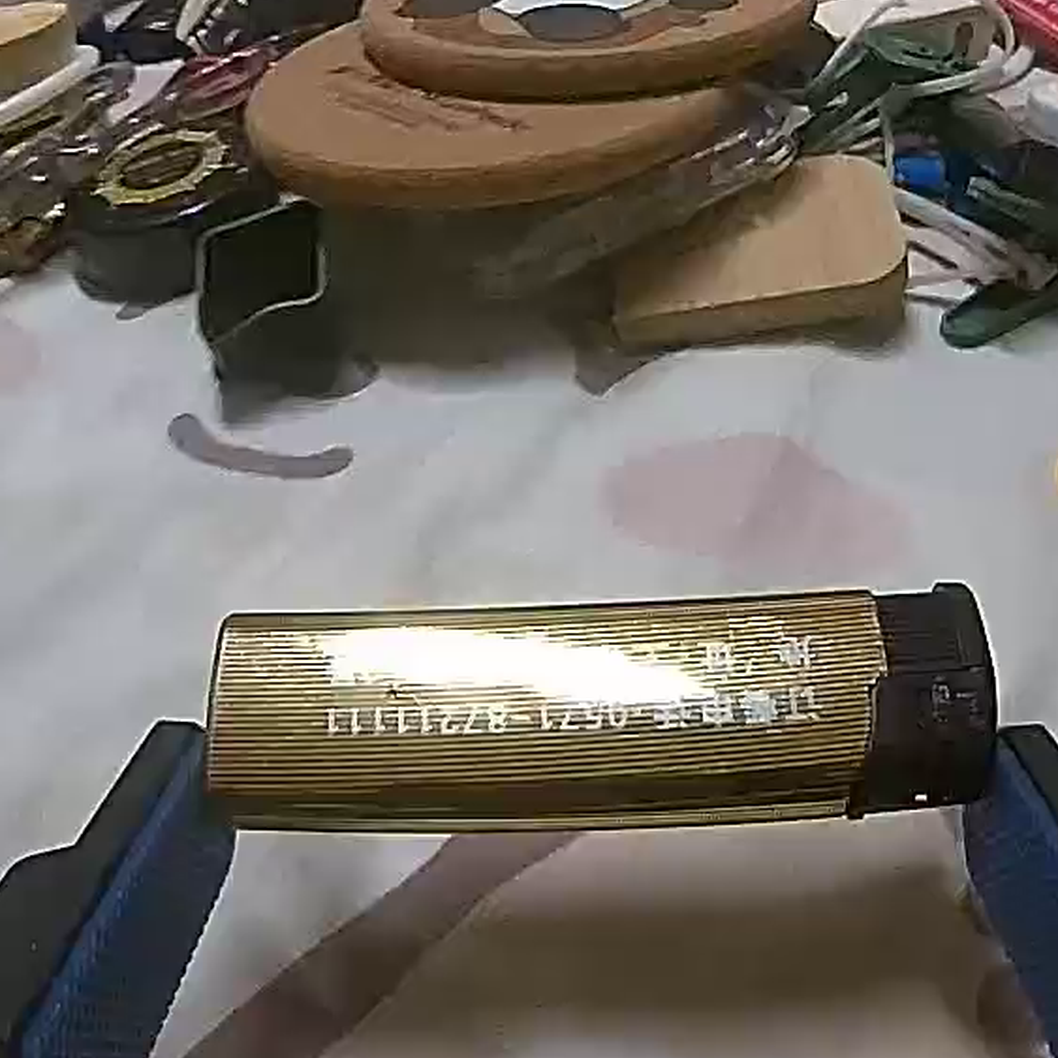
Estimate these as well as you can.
<question>Someone sees this photo reflected in a mirror. Which half, left or right, should they look at to find the gold lighter?</question>
<answer>left</answer>
<question>If y grows downward from the top of the photo, does the gold lighter have a smaller y than the wooden block at pixel (807, 250)?</question>
<answer>no</answer>
<question>If the screen darkens row by row starting at the bottom, which of the gold lighter or the wooden block at pixel (807, 250) goes dark first?</question>
<answer>the gold lighter</answer>
